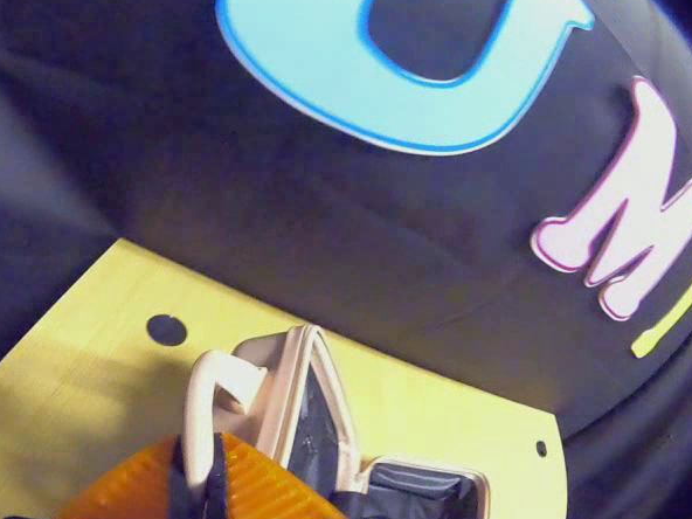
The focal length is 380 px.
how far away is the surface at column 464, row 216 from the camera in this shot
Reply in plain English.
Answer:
Along the camera's viewing axis, the surface at column 464, row 216 is 0.405 m out.
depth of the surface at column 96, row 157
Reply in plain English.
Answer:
The surface at column 96, row 157 is at a depth of 0.350 m.
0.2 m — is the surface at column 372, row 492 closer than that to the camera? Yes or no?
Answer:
no
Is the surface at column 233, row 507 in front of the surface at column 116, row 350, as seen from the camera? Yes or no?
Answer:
yes
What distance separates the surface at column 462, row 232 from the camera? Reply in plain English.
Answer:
The camera sees the surface at column 462, row 232 at a depth of 0.422 m.
